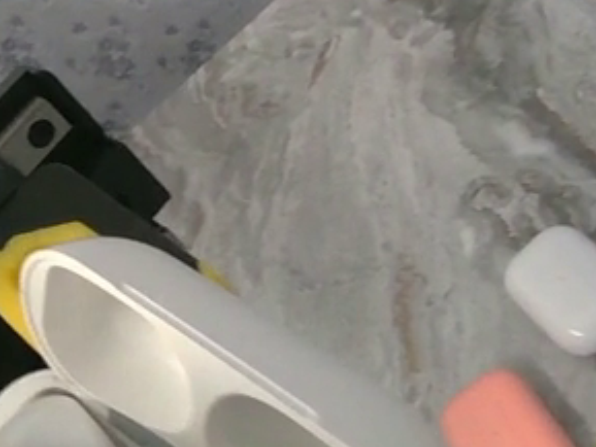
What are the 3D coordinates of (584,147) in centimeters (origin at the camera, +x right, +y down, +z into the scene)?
(14.7, -4.1, 43.5)

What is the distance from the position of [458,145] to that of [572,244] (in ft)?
0.371

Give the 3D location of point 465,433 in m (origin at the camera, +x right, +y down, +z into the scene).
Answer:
(0.071, 0.090, 0.372)

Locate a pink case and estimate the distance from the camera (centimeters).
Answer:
(512,443), 35.8 centimeters

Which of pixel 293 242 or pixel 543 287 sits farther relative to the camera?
pixel 293 242

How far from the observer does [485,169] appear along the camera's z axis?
1.521ft

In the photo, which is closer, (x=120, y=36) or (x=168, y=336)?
(x=168, y=336)

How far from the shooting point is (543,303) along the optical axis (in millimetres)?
384

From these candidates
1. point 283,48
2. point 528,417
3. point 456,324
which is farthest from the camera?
point 283,48

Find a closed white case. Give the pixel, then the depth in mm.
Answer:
(574,289), 378 mm

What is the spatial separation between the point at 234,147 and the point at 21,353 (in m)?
0.456

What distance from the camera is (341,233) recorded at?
500 millimetres

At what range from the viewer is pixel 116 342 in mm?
98

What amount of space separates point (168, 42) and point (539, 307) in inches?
18.45

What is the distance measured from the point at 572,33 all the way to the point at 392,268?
0.172m

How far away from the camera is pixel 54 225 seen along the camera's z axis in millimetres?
129

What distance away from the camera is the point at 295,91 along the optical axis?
0.598 meters

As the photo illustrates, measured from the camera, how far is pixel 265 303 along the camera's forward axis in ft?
1.660

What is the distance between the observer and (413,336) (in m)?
0.436
